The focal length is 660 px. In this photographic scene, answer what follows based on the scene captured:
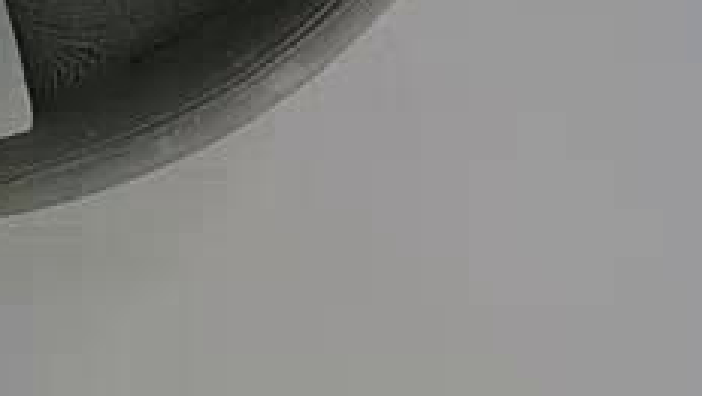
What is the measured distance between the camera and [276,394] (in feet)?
0.79

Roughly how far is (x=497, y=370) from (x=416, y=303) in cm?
4.0

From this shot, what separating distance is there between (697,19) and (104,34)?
224 mm

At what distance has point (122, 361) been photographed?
0.750 feet

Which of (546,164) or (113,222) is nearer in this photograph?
(113,222)

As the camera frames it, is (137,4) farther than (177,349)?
No

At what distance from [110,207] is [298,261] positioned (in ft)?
0.23

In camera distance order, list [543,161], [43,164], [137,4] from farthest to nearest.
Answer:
[543,161] → [137,4] → [43,164]

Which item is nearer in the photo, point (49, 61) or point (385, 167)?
point (49, 61)

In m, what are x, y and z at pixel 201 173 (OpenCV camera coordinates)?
(-0.054, -0.009, 0.231)

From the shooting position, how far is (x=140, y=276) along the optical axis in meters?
0.23

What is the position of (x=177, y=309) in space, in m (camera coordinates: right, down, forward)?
(-0.063, 0.041, 0.231)

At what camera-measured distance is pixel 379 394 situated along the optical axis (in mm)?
246

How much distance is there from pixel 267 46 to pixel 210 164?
0.419 ft

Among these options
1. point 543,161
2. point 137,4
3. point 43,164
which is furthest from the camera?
point 543,161

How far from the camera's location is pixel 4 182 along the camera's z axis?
0.340ft

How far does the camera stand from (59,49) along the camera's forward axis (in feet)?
0.41

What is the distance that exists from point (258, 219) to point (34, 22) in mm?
124

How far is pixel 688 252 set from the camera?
26.5cm

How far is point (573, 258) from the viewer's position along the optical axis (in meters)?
0.26

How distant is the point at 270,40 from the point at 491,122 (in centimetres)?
15.3

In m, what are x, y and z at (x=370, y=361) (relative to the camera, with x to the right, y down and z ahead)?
(0.006, 0.060, 0.245)

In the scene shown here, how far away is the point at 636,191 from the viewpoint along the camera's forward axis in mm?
260
